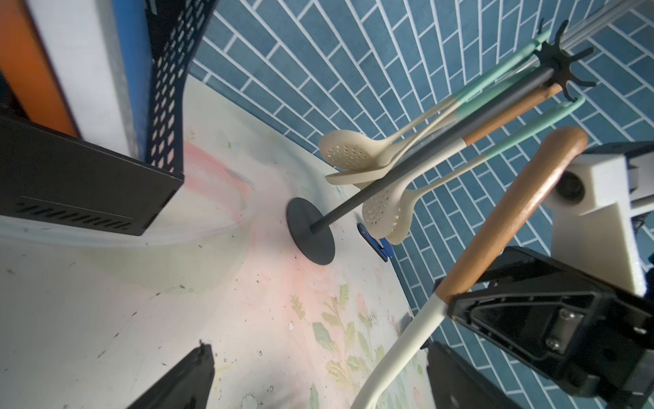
Is it the case that point <219, 315> lies farther from the camera than the rack at <318, 248>? Nope.
What depth does the camera see point <291, 118> at? 56.0 cm.
10 cm: is point <63, 336> farther than that from the camera? Yep.
